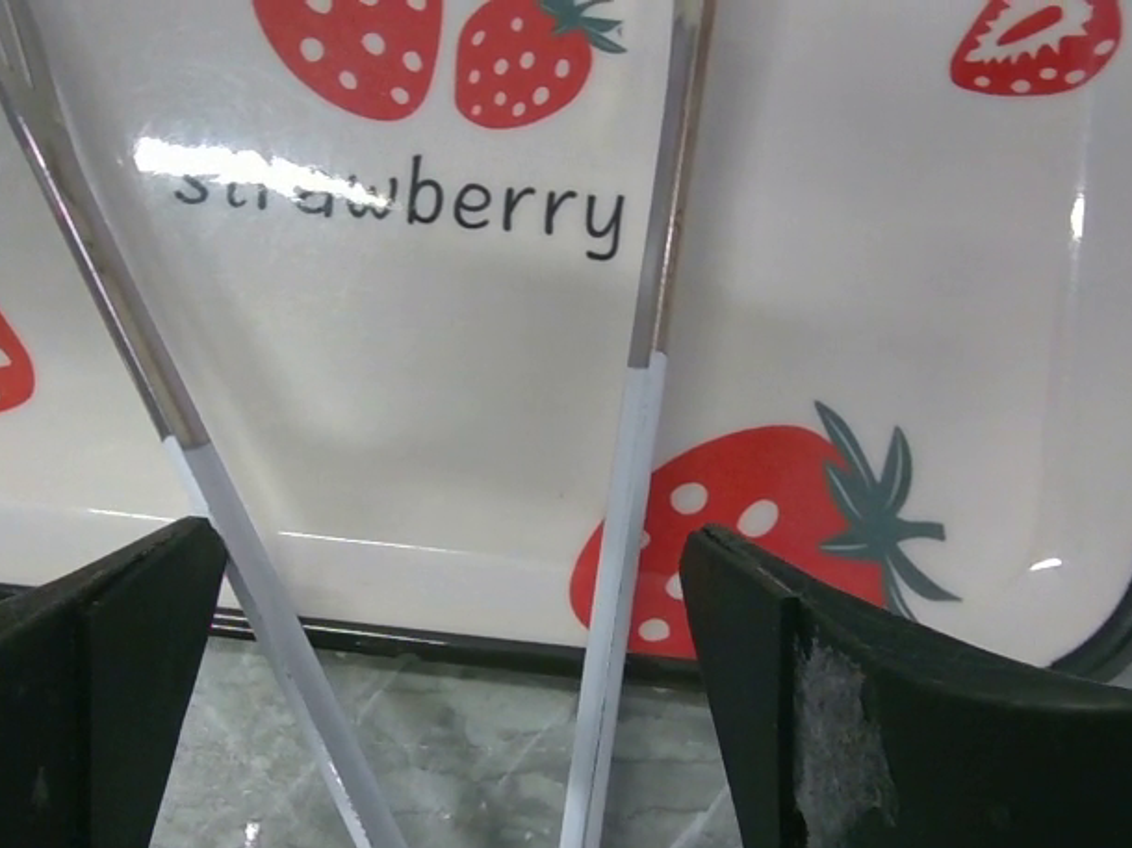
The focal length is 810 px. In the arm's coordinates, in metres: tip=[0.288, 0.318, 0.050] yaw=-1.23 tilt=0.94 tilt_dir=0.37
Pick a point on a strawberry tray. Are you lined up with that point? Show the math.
Strawberry tray: at (375, 175)
Where the gripper would land if it went straight down: (463, 533)
Error right in the picture ~ -0.021 m
Error up in the picture ~ 0.086 m
Picture right, in the arm's axes = (cos(yaw), sin(yaw)) = (cos(-1.23), sin(-1.23)) = (0.334, -0.942)
Picture up, in the arm's axes = (-sin(yaw), cos(yaw)) = (0.942, 0.334)
Move = error right * picture right + error up * picture up = -0.021 * (0.334, -0.942) + 0.086 * (0.942, 0.334) = (0.074, 0.049) m
Target = tip + move = (0.288, 0.318) + (0.074, 0.049) = (0.362, 0.367) m
Length of the move = sqrt(0.074**2 + 0.049**2) = 0.089 m
Lined up (within 0.02 m)? 0.089 >= 0.02, so no
